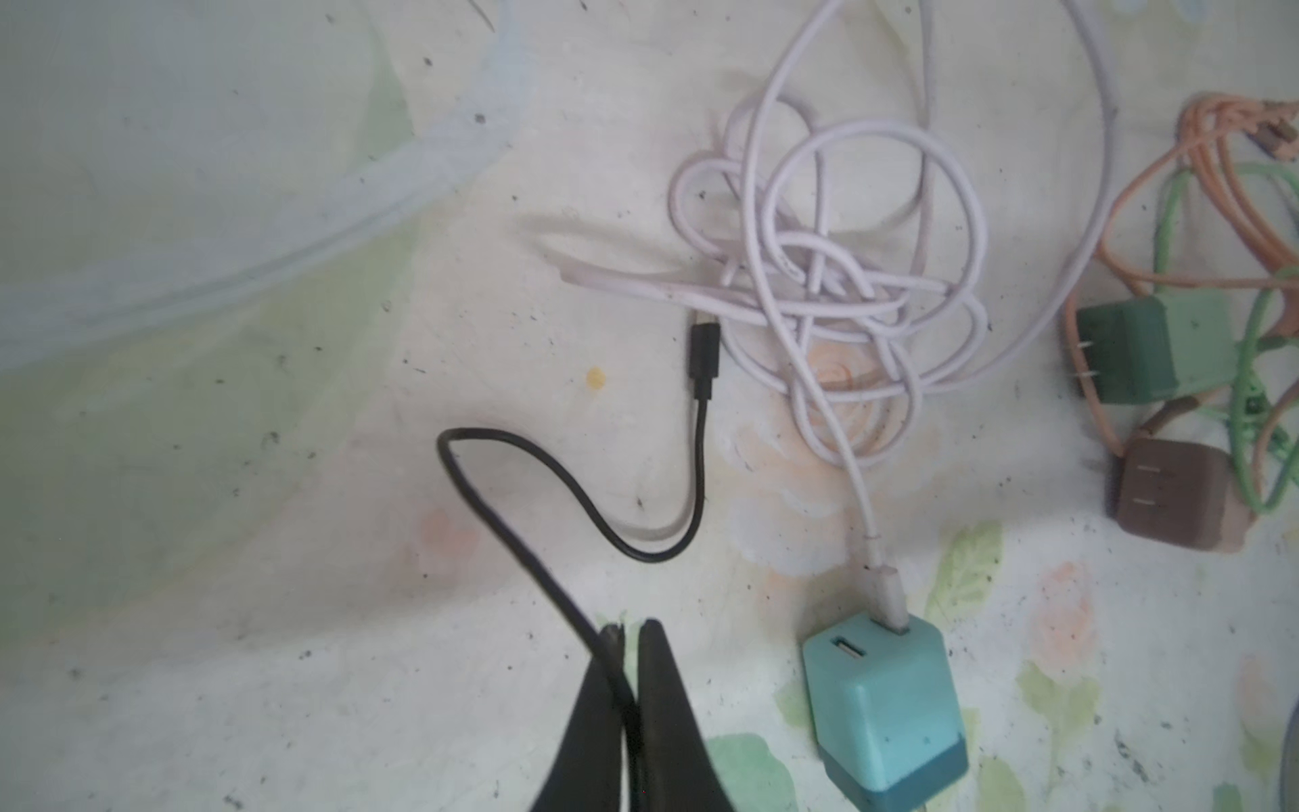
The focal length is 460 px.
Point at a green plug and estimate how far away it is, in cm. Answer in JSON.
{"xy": [1153, 349], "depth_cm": 18.5}
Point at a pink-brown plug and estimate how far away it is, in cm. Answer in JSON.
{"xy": [1174, 495], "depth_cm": 19.1}
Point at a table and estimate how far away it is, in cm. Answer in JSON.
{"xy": [281, 634], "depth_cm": 11.4}
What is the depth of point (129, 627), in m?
0.105
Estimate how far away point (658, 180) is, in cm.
15.1
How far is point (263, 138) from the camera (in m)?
0.118
